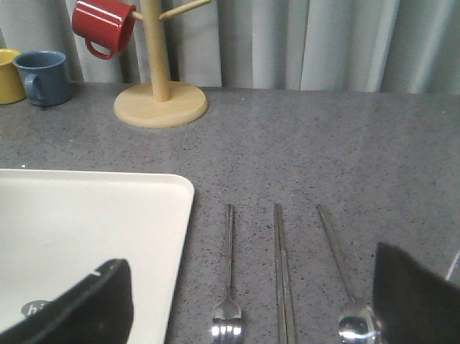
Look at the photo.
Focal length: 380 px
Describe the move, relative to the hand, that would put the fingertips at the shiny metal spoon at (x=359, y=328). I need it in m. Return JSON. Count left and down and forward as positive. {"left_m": -0.089, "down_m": 0.163, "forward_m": 0.165}
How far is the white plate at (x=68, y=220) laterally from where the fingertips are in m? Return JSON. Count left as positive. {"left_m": 0.198}
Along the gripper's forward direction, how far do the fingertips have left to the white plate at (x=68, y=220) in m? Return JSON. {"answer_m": 0.275}
